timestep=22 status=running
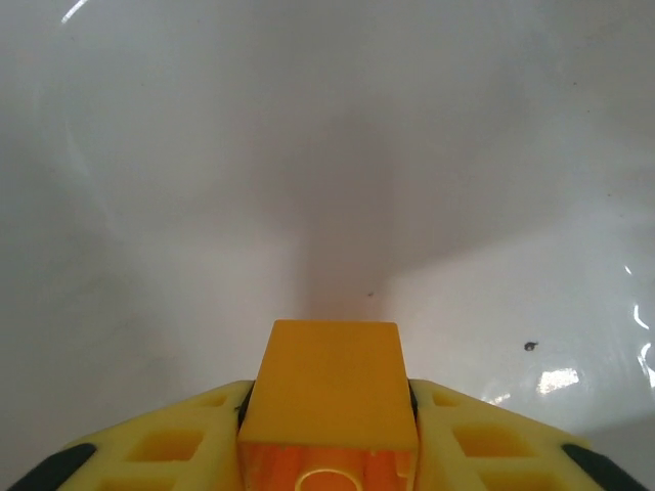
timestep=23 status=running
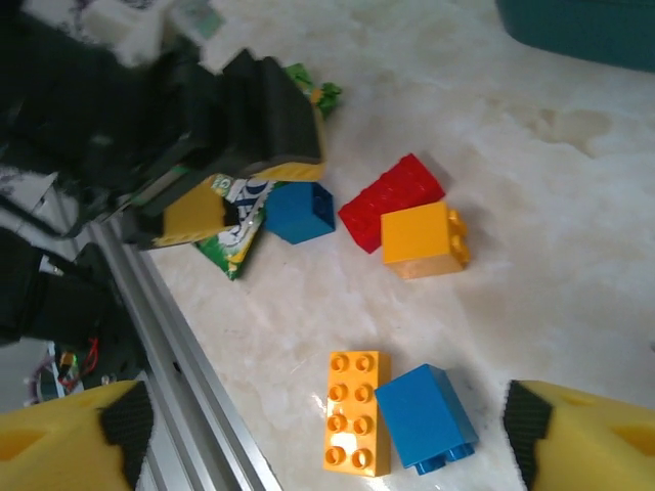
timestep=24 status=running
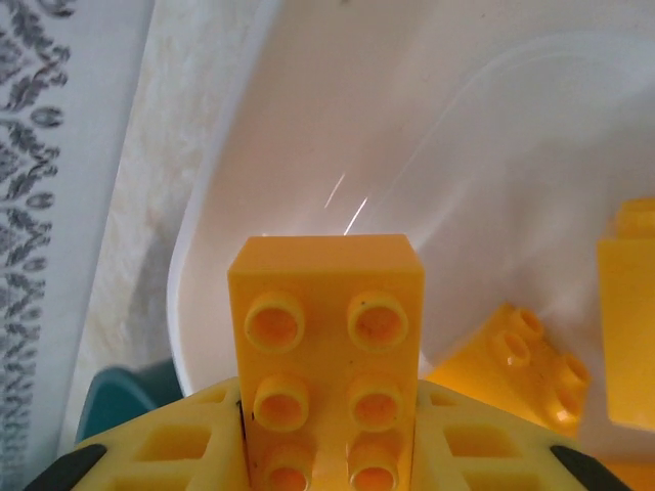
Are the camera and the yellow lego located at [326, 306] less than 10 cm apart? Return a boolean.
True
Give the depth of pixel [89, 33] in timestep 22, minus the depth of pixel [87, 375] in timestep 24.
-28.3 cm
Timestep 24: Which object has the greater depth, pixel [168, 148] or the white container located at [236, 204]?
Pixel [168, 148]
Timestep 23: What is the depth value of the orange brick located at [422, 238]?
Approx. 22.1 cm
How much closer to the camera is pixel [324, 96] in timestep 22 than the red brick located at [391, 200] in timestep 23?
14.9 cm
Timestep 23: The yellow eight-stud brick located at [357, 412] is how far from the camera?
Approx. 21.8 cm
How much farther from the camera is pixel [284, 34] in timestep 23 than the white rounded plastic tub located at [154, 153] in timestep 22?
30.9 cm
